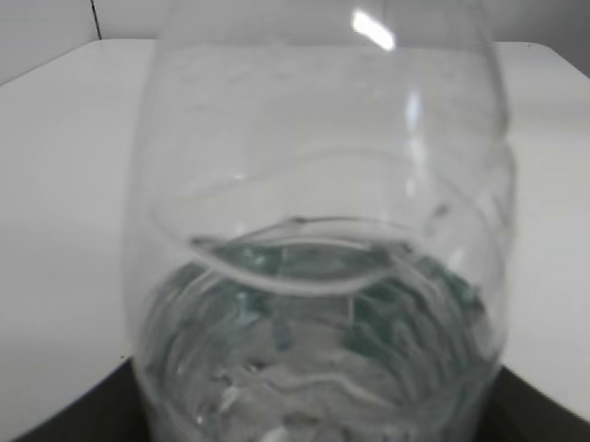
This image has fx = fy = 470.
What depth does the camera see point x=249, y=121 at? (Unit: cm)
35.5 centimeters
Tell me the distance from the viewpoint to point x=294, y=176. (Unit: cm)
30.3 centimeters
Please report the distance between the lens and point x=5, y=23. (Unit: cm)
42.9 centimeters
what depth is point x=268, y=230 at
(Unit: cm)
25.8 centimeters
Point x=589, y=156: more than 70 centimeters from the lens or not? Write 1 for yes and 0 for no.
0
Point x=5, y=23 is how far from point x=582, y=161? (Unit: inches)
19.4 inches
